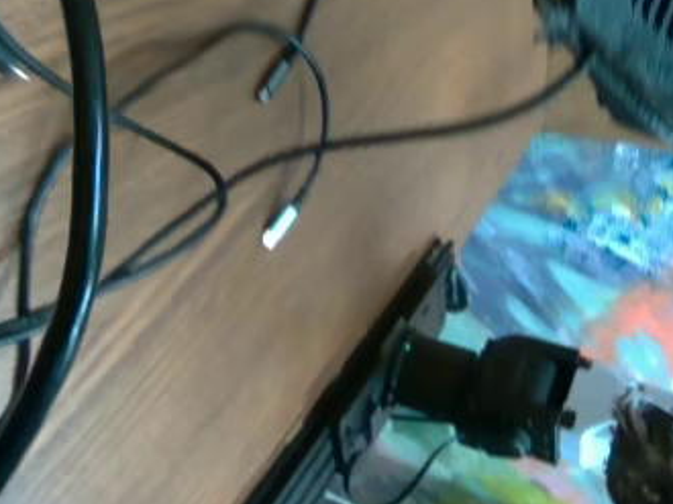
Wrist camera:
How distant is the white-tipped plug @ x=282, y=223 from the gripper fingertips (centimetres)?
31.8 cm away.
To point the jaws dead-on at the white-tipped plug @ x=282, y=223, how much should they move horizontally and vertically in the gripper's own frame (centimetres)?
Go 1.3 cm to the left and 12.8 cm down.
